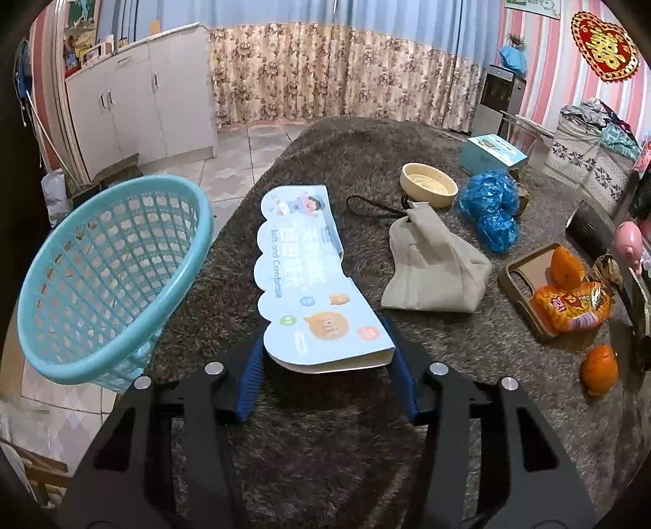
1. does the camera sit more than 9 cm from the light blue printed cardboard package near (309, 277)
Yes.
2. What depth would a depth sensor at the camera report for the point at (492, 287), in cm?
15.9
3. Farther one, the brown shaggy table cover near (326, 448) or the beige pouch near (435, 269)?
beige pouch
4. Tell which is farther away: the point at (394, 357) or the point at (352, 59).
point at (352, 59)
5. Camera-wise, the point at (347, 266) or the point at (486, 438), which is closer?
point at (486, 438)
6. What's the camera's distance to the point at (138, 259), in cm?
29.3
